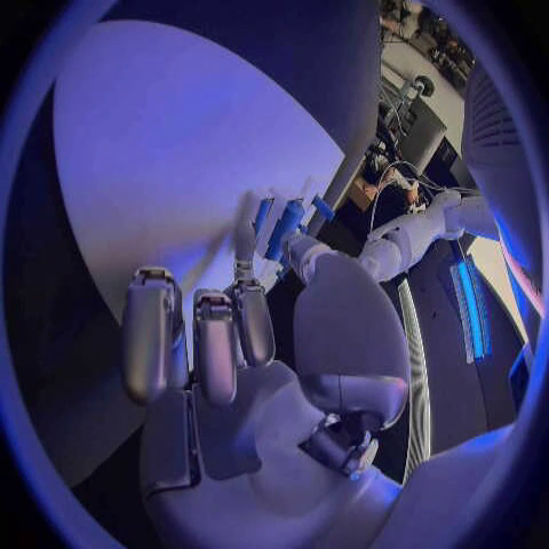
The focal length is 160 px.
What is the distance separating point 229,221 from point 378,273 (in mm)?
337

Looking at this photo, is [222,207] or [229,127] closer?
[229,127]

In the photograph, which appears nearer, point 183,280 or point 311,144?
point 183,280

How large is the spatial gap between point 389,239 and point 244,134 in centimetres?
39.5

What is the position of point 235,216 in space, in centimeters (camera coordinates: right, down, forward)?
(-3.0, -3.7, 12.0)

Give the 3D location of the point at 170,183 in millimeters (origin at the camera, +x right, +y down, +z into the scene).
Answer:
(-49, -35, 61)

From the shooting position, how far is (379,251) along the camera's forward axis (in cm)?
30.7

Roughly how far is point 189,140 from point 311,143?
13.5 centimetres

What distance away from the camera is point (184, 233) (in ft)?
0.28

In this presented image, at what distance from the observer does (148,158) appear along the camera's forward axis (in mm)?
45

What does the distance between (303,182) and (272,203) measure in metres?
0.09

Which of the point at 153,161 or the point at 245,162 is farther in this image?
the point at 245,162

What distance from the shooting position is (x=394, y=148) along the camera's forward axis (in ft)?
1.55

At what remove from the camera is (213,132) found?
0.204 feet

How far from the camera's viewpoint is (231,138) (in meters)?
0.07

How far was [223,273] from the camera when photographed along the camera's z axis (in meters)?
0.16

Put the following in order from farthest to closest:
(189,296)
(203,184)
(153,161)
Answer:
1. (189,296)
2. (203,184)
3. (153,161)

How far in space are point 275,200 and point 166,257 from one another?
93 mm

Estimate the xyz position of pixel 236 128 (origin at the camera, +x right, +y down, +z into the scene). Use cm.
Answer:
(-2.0, -6.5, 7.1)

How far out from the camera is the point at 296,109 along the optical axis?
9.4 centimetres

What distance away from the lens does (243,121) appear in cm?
7.1

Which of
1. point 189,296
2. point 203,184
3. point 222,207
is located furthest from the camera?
point 189,296

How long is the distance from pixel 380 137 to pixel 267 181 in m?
0.75
